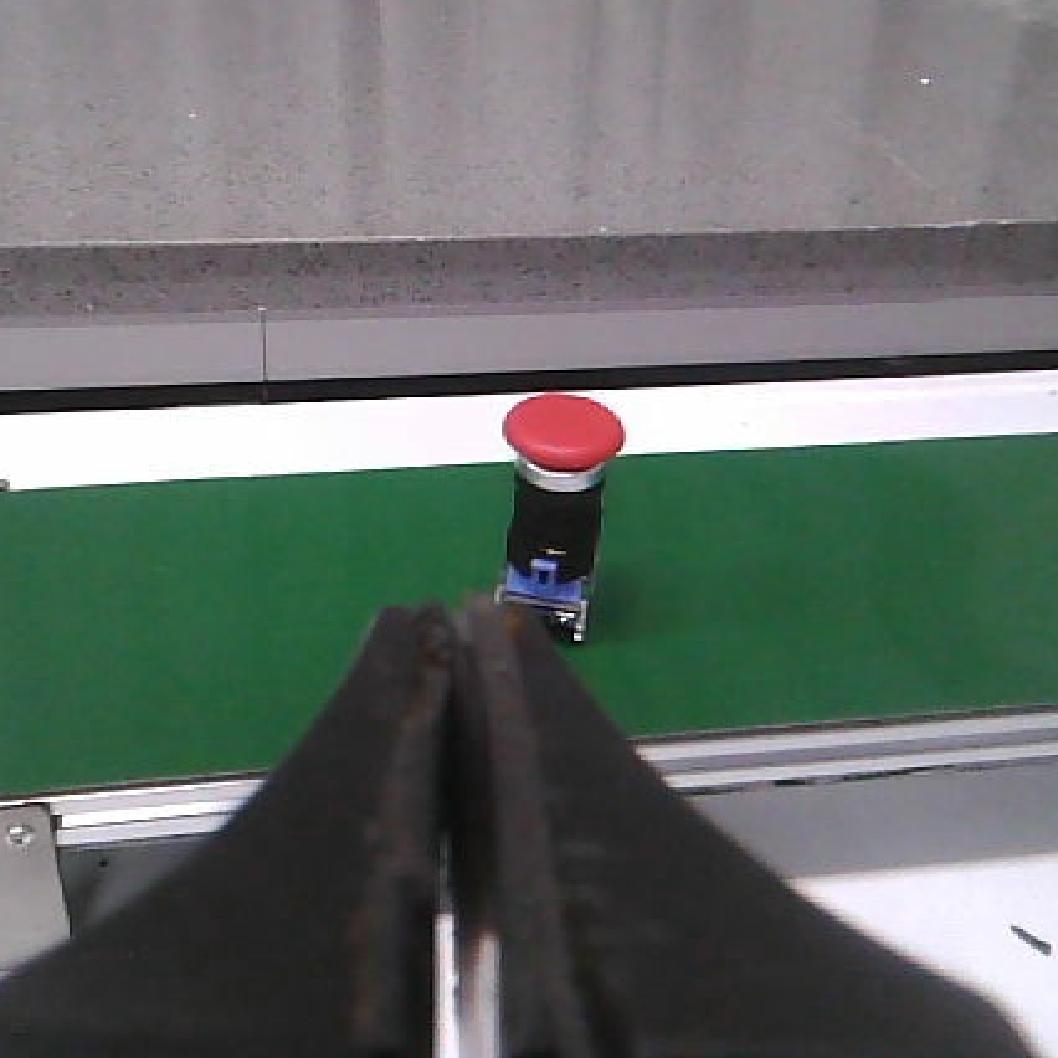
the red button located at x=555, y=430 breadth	0.036 metres
